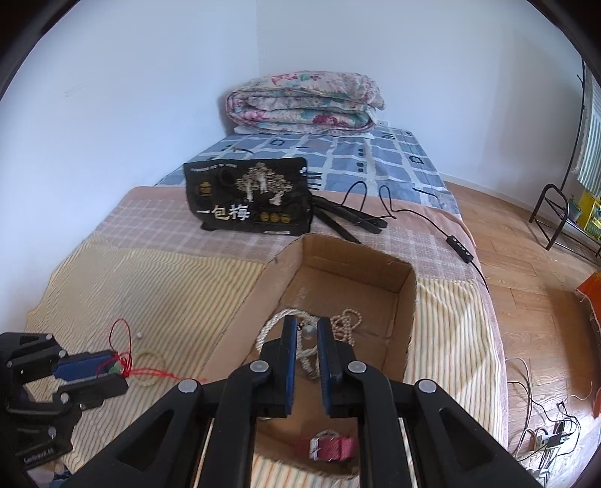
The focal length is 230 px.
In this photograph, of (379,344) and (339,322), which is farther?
(339,322)

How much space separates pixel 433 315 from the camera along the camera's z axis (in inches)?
11.16

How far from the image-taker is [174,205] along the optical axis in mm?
516

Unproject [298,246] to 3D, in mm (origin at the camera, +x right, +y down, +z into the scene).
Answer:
(-6, -22, 321)

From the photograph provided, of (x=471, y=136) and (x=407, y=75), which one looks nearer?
(x=407, y=75)

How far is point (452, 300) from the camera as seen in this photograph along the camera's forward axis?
0.296 meters

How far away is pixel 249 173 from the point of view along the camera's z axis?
0.347 meters

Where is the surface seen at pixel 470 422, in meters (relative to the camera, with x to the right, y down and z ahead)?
(0.051, 0.049, 0.043)

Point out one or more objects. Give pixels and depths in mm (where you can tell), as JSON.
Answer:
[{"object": "red watch", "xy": [332, 448], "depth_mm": 138}, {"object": "box", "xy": [356, 249], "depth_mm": 303}, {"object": "small pearl bead", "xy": [309, 331], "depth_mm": 273}, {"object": "cream bangle", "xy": [150, 370]}]

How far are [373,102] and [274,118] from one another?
465mm

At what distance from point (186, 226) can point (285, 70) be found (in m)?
1.314

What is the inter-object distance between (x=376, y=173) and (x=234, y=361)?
0.645 metres

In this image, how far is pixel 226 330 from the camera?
21.5cm

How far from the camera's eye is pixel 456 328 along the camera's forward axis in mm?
262

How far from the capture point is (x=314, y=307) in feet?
0.984

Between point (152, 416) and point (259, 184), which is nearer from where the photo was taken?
point (152, 416)

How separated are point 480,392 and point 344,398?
10.96 inches

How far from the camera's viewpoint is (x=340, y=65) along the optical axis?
1.006 meters
